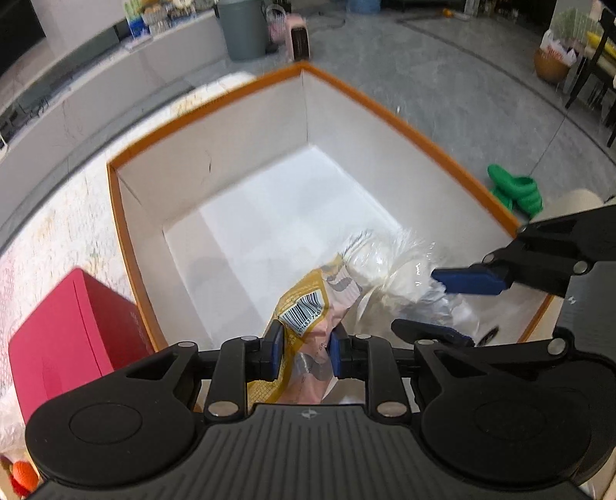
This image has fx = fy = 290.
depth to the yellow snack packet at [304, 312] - 13.2 cm
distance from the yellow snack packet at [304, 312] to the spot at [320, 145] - 24.7 cm
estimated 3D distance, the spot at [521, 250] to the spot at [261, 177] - 26.8 cm
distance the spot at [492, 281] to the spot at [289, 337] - 11.5 cm
